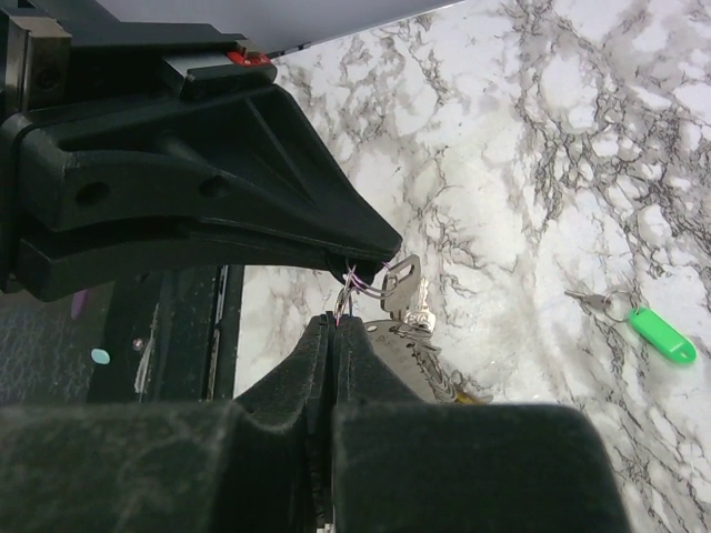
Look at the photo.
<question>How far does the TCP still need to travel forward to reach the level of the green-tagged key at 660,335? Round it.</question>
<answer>about 8 centimetres</answer>
